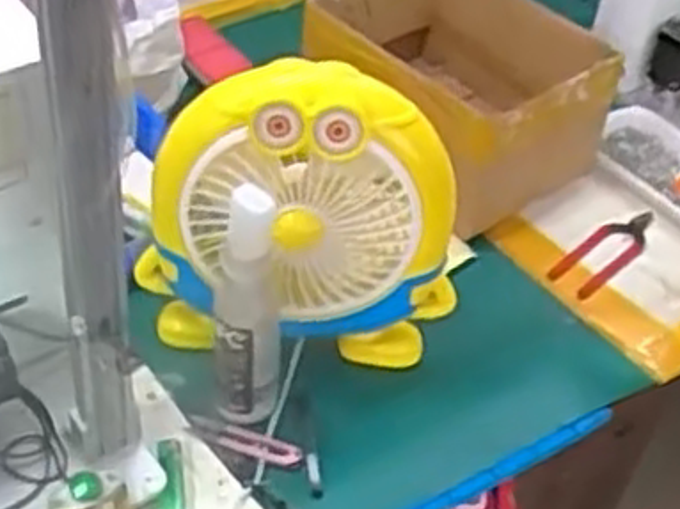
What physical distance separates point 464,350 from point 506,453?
0.392ft

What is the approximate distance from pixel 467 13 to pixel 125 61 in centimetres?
39.2

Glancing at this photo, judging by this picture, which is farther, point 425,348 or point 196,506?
point 425,348

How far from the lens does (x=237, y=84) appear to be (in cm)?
88.4

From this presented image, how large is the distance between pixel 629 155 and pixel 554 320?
28.5 cm

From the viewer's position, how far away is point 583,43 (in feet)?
4.296

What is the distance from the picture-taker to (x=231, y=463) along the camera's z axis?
926 mm

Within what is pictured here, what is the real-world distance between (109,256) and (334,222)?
23.2 centimetres

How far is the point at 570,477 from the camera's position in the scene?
128.3 cm

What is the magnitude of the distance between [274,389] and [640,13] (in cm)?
62.6

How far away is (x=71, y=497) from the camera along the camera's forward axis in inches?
32.96

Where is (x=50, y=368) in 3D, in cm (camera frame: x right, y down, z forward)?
(-24.1, 9.5, 95.1)

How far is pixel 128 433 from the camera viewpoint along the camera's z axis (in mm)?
870

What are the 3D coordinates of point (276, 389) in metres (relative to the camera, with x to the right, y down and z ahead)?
(-0.053, 0.111, 0.958)

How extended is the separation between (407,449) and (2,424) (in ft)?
1.056

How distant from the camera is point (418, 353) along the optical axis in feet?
3.370

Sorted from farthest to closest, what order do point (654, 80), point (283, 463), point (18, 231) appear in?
1. point (654, 80)
2. point (283, 463)
3. point (18, 231)

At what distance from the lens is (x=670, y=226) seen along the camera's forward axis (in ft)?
3.878

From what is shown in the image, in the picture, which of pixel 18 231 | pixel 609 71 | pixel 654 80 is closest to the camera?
pixel 18 231

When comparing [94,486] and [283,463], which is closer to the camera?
[94,486]

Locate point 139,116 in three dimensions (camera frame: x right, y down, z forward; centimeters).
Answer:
(-19.2, -13.2, 109.9)

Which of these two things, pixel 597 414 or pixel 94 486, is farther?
pixel 597 414

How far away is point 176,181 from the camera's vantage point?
91.0 centimetres
